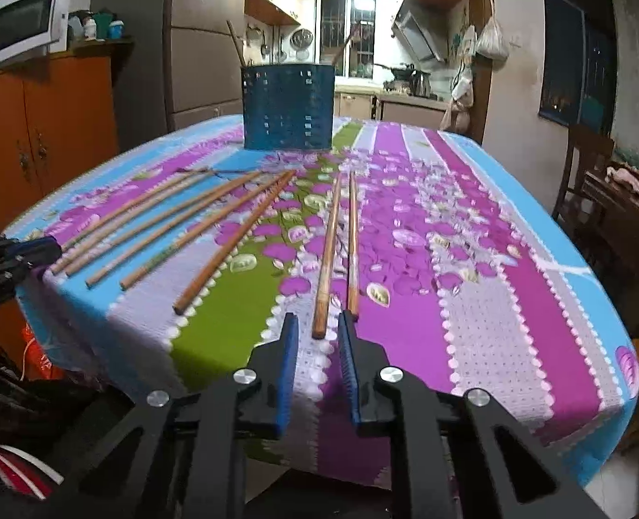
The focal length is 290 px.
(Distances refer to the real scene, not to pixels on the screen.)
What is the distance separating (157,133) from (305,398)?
117.4cm

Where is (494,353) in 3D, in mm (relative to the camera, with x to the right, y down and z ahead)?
(97, 53, 131)

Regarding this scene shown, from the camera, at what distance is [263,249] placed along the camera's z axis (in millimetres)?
205

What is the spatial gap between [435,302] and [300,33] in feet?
12.651

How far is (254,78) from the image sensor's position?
0.364 meters

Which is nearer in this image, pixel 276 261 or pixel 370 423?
pixel 370 423

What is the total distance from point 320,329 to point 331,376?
0.027 m

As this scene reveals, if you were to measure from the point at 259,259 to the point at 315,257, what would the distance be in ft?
0.130

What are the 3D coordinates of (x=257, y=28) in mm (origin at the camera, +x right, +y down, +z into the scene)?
(-681, -2533, 2317)

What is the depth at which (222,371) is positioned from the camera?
12.5 centimetres

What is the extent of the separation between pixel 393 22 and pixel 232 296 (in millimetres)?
3445

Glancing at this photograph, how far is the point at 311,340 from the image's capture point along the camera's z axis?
0.465 feet

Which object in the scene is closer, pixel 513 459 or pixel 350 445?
pixel 513 459

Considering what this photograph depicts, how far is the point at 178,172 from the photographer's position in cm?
35.2

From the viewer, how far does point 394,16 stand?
6.623 feet

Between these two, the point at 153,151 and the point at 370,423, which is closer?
the point at 370,423

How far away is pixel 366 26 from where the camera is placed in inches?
105.88

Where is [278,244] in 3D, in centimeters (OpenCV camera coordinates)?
(-3.1, -1.1, 21.2)

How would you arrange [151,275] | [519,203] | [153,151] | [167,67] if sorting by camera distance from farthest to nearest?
[167,67]
[153,151]
[519,203]
[151,275]

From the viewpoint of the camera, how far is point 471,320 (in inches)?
5.96

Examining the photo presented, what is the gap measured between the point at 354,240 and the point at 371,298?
59 mm

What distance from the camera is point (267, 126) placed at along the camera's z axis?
0.407m

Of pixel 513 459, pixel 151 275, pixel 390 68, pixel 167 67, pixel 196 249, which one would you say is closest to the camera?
pixel 513 459
